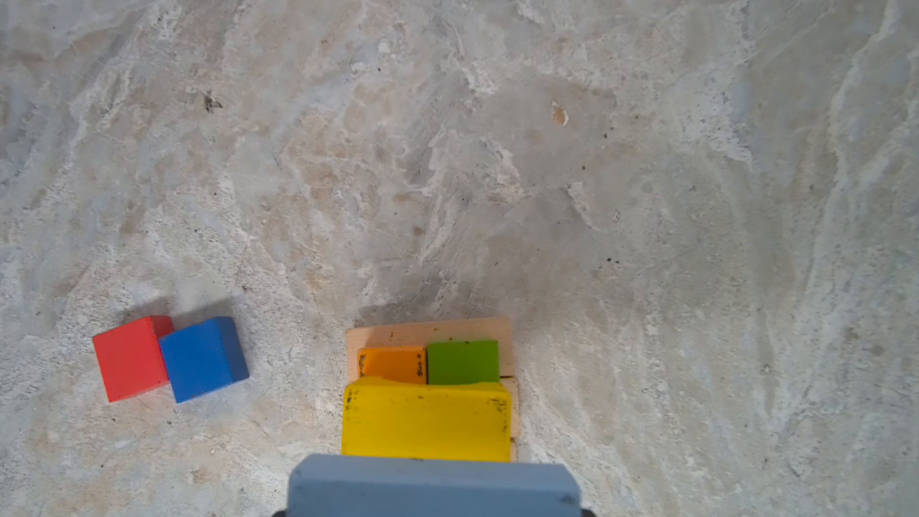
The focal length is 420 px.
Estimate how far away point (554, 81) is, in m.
0.209
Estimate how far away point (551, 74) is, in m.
0.209
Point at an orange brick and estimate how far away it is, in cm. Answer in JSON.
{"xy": [395, 364], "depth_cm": 17.6}
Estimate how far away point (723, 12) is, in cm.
20.7
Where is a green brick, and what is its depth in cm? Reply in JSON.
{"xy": [457, 361], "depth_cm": 17.3}
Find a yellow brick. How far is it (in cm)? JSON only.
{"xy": [407, 421], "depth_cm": 14.5}
